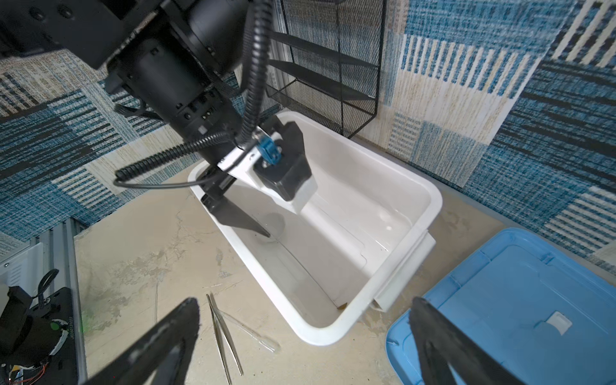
Operator: From the camera's spot, on which side of the metal tweezers at (x=219, y=325) should I tell someone to look for the blue lid at (x=518, y=294), left or right?
Robot: Right
Operator: If the blue lid at (x=518, y=294) is tapped gently on its right side as the camera sees it, so it shifts a bit, are the metal tweezers at (x=219, y=325) and the blue lid at (x=518, y=294) closer together or further apart afterwards?
Robot: Closer together
